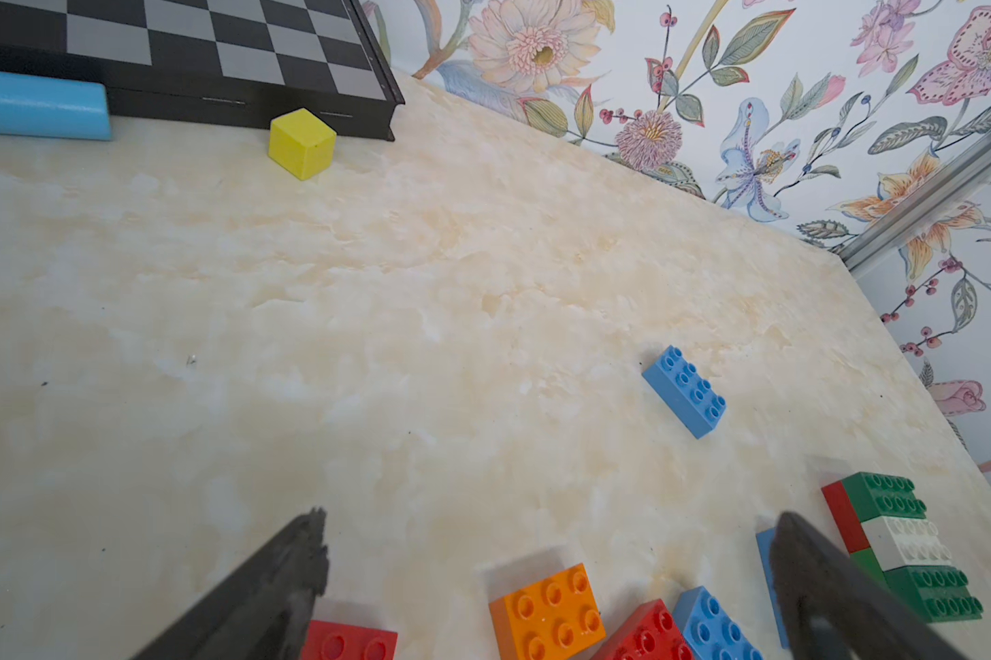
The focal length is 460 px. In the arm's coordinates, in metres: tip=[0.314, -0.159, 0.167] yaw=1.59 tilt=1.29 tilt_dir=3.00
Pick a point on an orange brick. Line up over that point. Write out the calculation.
Orange brick: at (544, 620)
Going straight down, the gripper lands at: (389, 647)
Gap right in the image: about 0.068 m
Gap up in the image: about 0.014 m
Image right, in the arm's axes = (cos(yaw), sin(yaw)) = (cos(1.59), sin(1.59)) = (-0.019, 1.000)
Image up, in the arm's axes = (-sin(yaw), cos(yaw)) = (-1.000, -0.019)
Move = gap right * image right + gap up * image up = 0.068 * (-0.019, 1.000) + 0.014 * (-1.000, -0.019) = (-0.015, 0.068) m
Target = tip + move = (0.314, -0.159) + (-0.015, 0.068) = (0.299, -0.091) m
Length of the move = sqrt((-0.015)^2 + 0.068^2) = 0.070 m
Already lined up (within 0.02 m)? 0.070 >= 0.02, so no
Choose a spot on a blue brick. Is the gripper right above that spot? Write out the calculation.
Blue brick: at (685, 390)
Going straight down, the gripper lands at: (389, 647)
Gap right in the image: about 0.187 m
Gap up in the image: about 0.161 m
Image right, in the arm's axes = (cos(yaw), sin(yaw)) = (cos(1.59), sin(1.59)) = (-0.019, 1.000)
Image up, in the arm's axes = (-sin(yaw), cos(yaw)) = (-1.000, -0.019)
Move = gap right * image right + gap up * image up = 0.187 * (-0.019, 1.000) + 0.161 * (-1.000, -0.019) = (-0.165, 0.184) m
Target = tip + move = (0.314, -0.159) + (-0.165, 0.184) = (0.149, 0.025) m
Length of the move = sqrt((-0.165)^2 + 0.184^2) = 0.247 m
Lined up (within 0.02 m)? 0.247 >= 0.02, so no
